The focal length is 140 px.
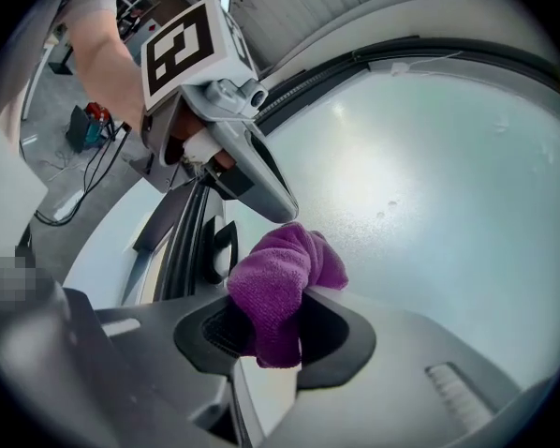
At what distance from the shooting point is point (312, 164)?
240mm

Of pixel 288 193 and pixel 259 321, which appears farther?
pixel 288 193

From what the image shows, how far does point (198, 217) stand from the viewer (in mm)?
215

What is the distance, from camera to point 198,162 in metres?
0.088

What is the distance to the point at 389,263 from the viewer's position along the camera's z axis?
0.362 ft

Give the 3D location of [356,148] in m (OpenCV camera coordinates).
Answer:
(0.127, -0.123, 0.199)

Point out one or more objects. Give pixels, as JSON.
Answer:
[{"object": "bunched purple cloth", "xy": [280, 274]}]

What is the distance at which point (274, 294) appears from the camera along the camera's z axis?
0.248 ft

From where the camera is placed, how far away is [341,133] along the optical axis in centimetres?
23.8

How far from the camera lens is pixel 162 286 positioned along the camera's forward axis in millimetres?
118

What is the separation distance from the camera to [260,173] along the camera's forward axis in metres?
0.103

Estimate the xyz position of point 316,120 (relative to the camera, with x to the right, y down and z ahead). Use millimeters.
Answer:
(99, -279, 323)

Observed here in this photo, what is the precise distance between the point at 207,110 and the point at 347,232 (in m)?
0.167

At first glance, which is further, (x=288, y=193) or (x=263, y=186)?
(x=288, y=193)

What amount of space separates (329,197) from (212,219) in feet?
0.625

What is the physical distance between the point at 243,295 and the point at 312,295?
39 mm

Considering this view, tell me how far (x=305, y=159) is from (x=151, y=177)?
24.7 cm
